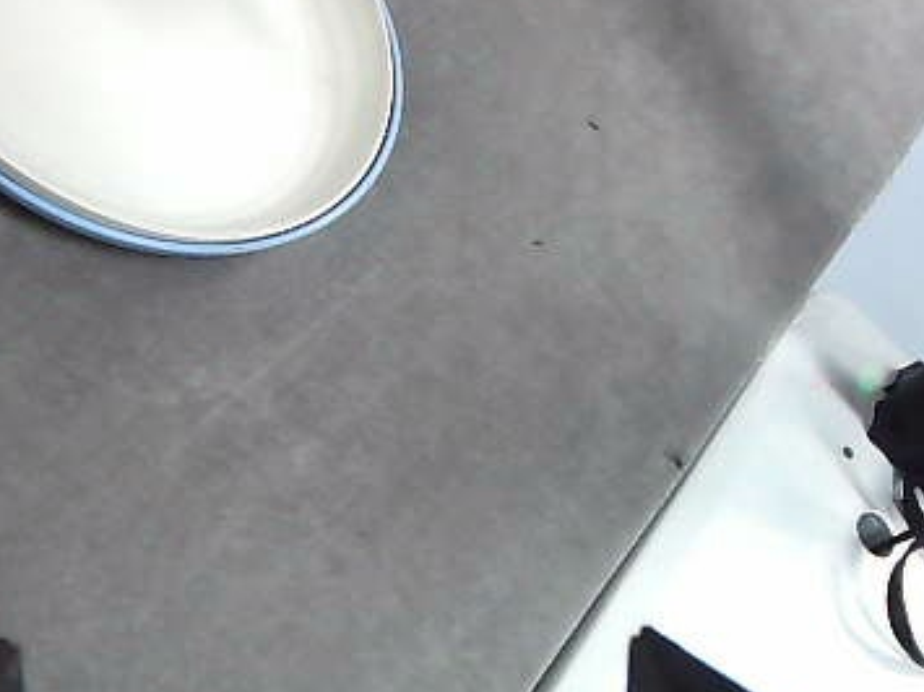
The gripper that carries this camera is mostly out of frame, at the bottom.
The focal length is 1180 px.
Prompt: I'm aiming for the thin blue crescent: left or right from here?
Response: Left

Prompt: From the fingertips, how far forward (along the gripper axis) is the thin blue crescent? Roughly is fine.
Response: 11 in

